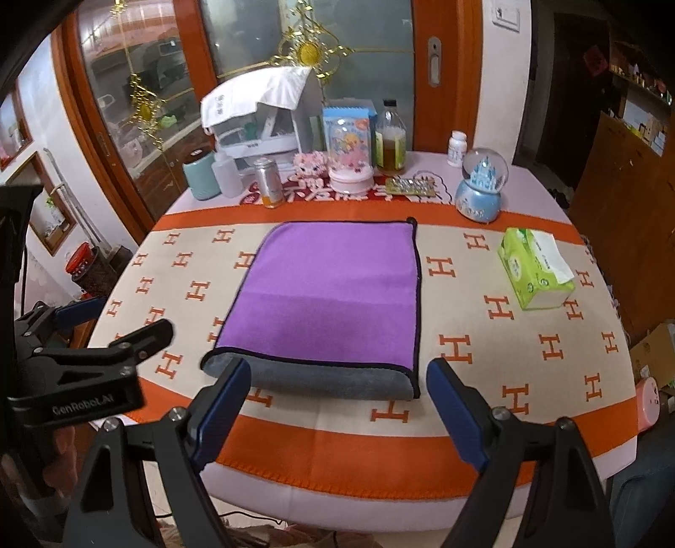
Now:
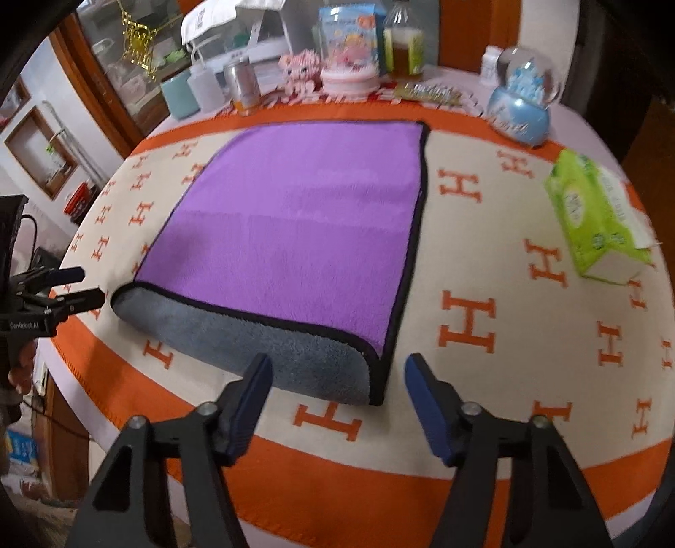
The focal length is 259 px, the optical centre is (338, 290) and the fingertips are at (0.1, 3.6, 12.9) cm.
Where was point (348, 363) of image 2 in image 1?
[398, 379]
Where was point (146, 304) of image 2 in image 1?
[242, 364]
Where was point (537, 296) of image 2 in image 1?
[495, 328]
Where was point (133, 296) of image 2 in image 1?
[223, 359]
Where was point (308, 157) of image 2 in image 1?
[340, 255]
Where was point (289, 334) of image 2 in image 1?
[360, 370]
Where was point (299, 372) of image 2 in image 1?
[372, 389]
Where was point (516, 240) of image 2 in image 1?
[479, 297]
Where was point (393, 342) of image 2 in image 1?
[417, 366]
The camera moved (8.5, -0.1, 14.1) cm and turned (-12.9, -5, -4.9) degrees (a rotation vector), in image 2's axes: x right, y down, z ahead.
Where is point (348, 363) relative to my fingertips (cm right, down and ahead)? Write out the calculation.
In image 1: (398, 379)
Lens distortion: too large to triangulate
Depth ≈ 16.2 cm
Right of the camera ≈ 0.6 cm
Down from the camera ≈ 4.8 cm
From the fingertips = (right, down, depth) - fingertips = (0.6, 4.8, 16.2) - (0.1, 3.6, 12.9) = (0.5, 1.2, 3.3) cm
Would the fingertips close on that exact spot? no
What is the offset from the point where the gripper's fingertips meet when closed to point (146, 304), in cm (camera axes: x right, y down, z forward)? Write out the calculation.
In image 1: (242, 364)
Lens distortion: too large to triangulate
Depth ≈ 20.4 cm
Right of the camera ≈ -19.0 cm
Down from the camera ≈ 1.5 cm
From the fingertips = (right, down, depth) - fingertips = (-19.0, 1.5, 20.4) - (0.1, 3.6, 12.9) = (-19.1, -2.1, 7.5) cm
Would the fingertips close on that exact spot? no
